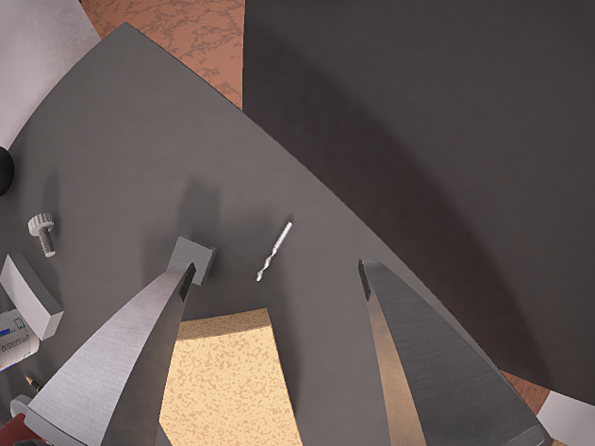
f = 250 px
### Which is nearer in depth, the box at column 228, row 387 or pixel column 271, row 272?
the box at column 228, row 387

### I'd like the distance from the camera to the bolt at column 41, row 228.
149 mm

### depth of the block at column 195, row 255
170 mm

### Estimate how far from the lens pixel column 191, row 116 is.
202 mm

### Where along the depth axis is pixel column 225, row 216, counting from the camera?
203 mm

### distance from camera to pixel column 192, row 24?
1073 mm

